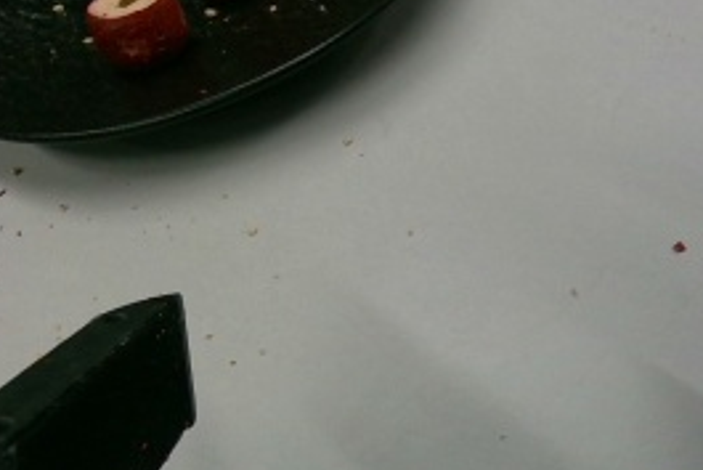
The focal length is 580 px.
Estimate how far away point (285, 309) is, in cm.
14.3
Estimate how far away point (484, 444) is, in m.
0.115
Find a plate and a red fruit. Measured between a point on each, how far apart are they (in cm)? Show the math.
Plate: pixel (19, 80), depth: about 20.0 cm
Red fruit: pixel (136, 17), depth: about 18.3 cm
Offset in the image plane: about 5.1 cm
Depth offset = 20.0 - 18.3 = 1.7 cm
Distance = sqrt(offset in the image plane^2 + depth offset^2) = sqrt(5.1^2 + 1.7^2) = 5.4 cm
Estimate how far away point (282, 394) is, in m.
0.130
